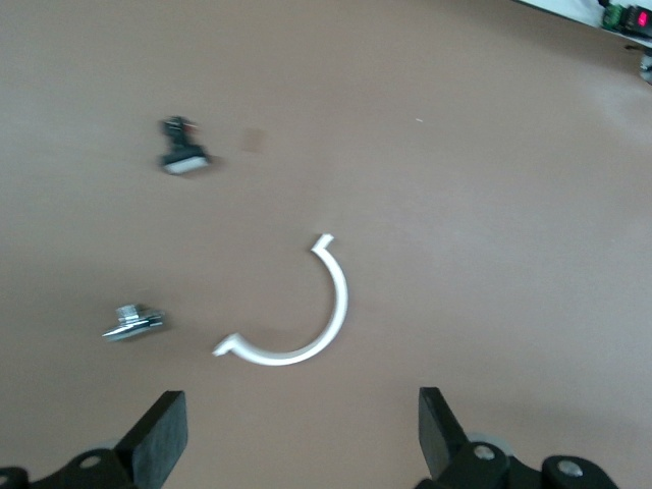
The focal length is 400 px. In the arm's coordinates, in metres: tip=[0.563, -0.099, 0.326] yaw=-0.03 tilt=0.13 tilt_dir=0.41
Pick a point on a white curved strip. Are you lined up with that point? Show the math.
White curved strip: pixel (341, 299)
Spot straight below the gripper: (289, 290)
Offset right in the image ≈ 0.063 m
Offset up in the image ≈ -0.011 m
Image right, in the arm's axes = (cos(yaw), sin(yaw)) = (cos(-0.03), sin(-0.03)) = (1.000, -0.030)
Image up, in the arm's axes = (-sin(yaw), cos(yaw)) = (0.030, 1.000)
Move = offset right × image right + offset up × image up = 0.063 × (1.000, -0.030) + (-0.011) × (0.030, 1.000) = (0.063, -0.013) m
Goal = tip + move = (0.563, -0.099) + (0.063, -0.013) = (0.626, -0.112) m
Length of the move = √(0.063² + (-0.013)²) = 0.064 m
Lined up (within 0.02 m)? 0.064 ≥ 0.02, so no
